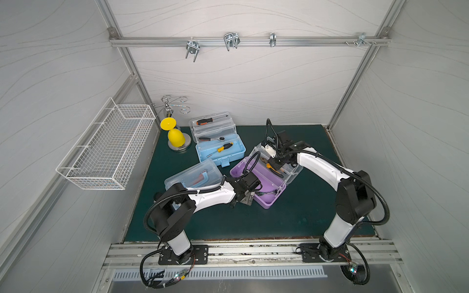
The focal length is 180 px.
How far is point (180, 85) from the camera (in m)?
1.015
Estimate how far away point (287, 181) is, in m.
0.875
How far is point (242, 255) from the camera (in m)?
0.757
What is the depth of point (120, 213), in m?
0.828
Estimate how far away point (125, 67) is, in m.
0.895
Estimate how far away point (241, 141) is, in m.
1.070
